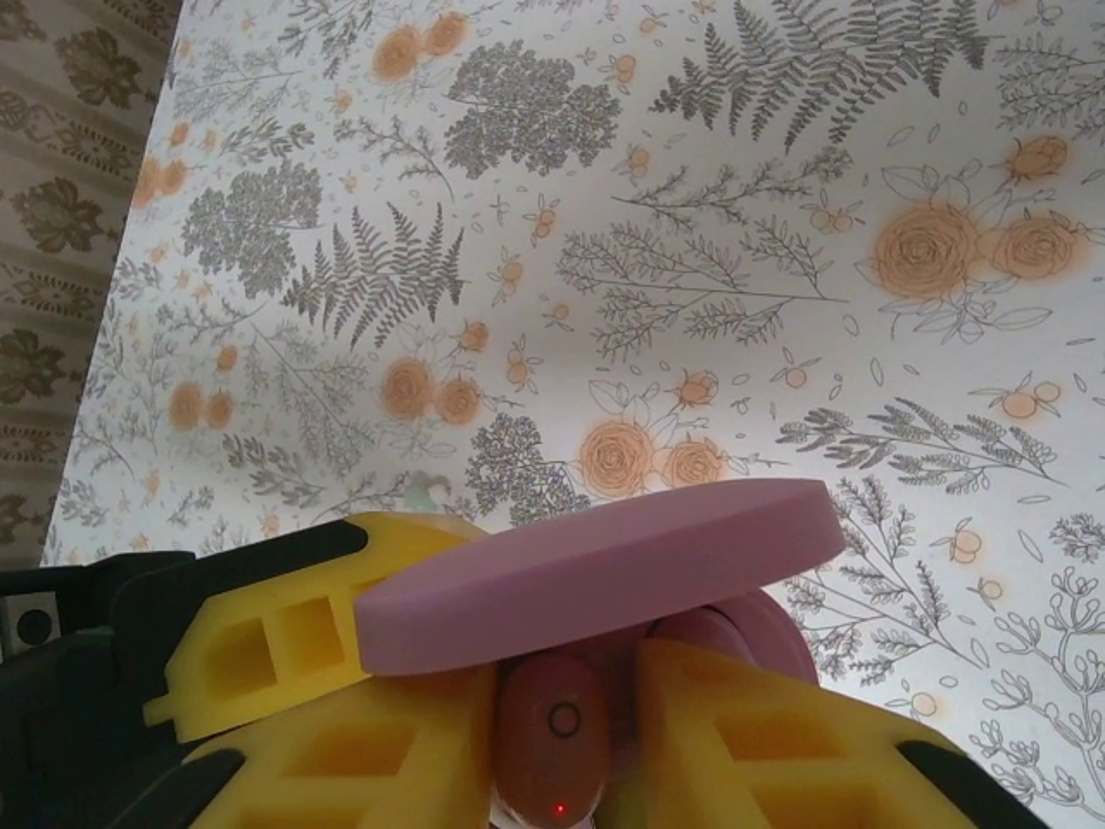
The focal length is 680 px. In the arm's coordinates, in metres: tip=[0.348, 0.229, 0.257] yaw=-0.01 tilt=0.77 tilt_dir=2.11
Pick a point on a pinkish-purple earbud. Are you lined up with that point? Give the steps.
Pinkish-purple earbud: pixel (553, 743)
Spot straight below the gripper: (566, 670)
Error right in the image ≈ 0.004 m
Error up in the image ≈ -0.006 m
Image right, in the arm's axes = (cos(yaw), sin(yaw)) = (cos(-0.01), sin(-0.01)) = (1.000, -0.010)
Image up, in the arm's axes = (-sin(yaw), cos(yaw)) = (0.010, 1.000)
Move = error right * image right + error up * image up = 0.004 * (1.000, -0.010) + (-0.006) * (0.010, 1.000) = (0.004, -0.006) m
New position = tip + move = (0.348, 0.229) + (0.004, -0.006) = (0.352, 0.223) m
Length of the move = sqrt(0.004^2 + (-0.006)^2) = 0.007 m
Lined up (within 0.02 m)? 0.007 < 0.02, so yes
